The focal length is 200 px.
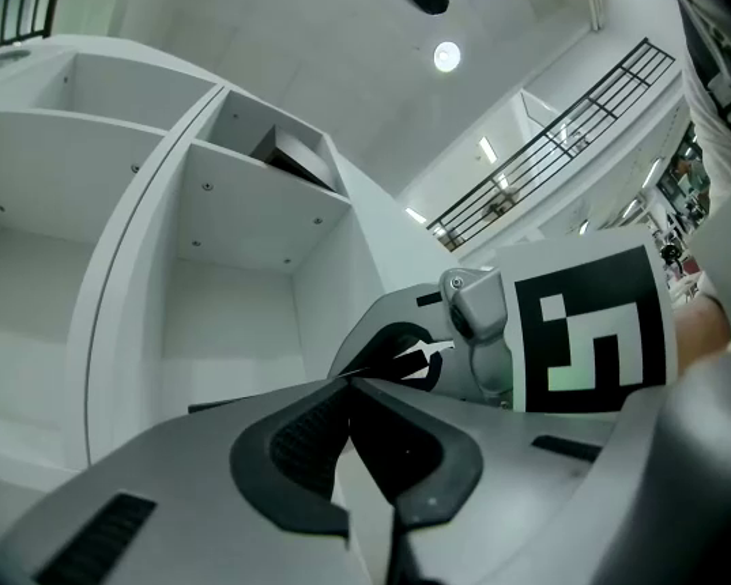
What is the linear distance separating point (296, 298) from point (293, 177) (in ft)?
0.92

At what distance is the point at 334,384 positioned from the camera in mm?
102

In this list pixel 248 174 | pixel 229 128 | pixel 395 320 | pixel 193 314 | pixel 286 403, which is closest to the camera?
pixel 286 403

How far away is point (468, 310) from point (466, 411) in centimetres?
4.5

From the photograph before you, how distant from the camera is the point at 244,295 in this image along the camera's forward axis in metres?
0.39

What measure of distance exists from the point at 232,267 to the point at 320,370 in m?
0.29

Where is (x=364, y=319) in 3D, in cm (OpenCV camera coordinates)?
(-0.1, 2.0, 15.7)

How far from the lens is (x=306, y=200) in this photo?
1.056 ft

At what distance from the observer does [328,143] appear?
0.46 m

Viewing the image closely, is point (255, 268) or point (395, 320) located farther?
point (255, 268)

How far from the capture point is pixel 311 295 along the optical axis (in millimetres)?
428

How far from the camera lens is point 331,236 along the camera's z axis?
39.6cm

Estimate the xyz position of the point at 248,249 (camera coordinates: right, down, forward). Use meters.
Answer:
(-0.235, -0.085, 0.370)

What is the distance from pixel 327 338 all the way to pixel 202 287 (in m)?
0.27

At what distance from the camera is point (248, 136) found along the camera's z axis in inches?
15.48

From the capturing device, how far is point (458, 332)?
113 millimetres

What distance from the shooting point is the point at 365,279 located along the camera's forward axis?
0.33 m

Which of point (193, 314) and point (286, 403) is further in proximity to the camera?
point (193, 314)

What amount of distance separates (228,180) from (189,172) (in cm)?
5.5

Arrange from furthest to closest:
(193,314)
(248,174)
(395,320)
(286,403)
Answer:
1. (193,314)
2. (248,174)
3. (395,320)
4. (286,403)

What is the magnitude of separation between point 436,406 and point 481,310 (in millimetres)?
47

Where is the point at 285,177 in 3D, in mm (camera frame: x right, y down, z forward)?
(-120, -175, 270)

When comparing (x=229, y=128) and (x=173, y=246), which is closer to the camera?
(x=173, y=246)
